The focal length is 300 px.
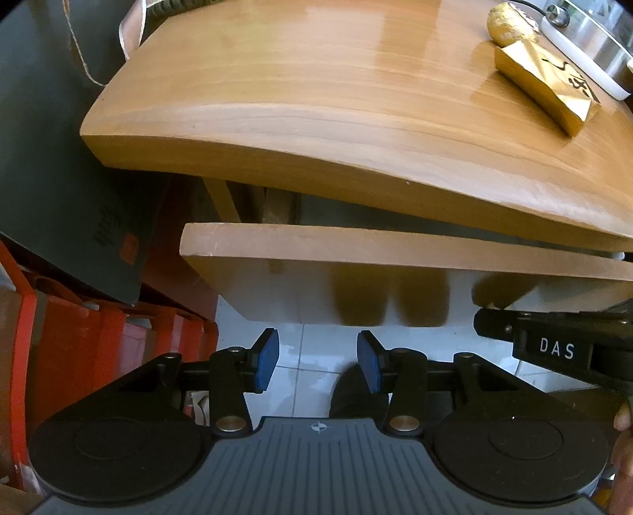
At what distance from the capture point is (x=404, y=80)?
0.331 ft

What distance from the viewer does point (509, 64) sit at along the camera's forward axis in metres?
0.095

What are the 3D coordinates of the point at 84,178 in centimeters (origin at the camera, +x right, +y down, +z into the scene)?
(-14.3, -5.2, 13.6)

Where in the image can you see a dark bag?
(59, 158)

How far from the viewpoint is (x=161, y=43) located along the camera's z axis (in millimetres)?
111

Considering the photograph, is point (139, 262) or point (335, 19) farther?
point (139, 262)

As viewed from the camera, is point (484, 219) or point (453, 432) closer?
point (453, 432)

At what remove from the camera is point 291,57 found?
103 millimetres

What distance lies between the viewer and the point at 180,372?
82mm

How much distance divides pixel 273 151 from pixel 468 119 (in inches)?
3.01

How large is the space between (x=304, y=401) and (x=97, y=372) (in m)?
0.366

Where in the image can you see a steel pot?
(594, 31)

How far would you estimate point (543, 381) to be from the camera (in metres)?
0.500

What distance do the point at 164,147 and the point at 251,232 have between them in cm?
4.7

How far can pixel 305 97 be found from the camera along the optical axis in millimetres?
94

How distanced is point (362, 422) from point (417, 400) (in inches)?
0.69

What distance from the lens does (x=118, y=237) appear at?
0.610 feet

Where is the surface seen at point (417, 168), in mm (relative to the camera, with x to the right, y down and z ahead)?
(33, -31, 90)

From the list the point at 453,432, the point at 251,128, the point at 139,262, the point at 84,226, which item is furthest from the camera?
the point at 139,262
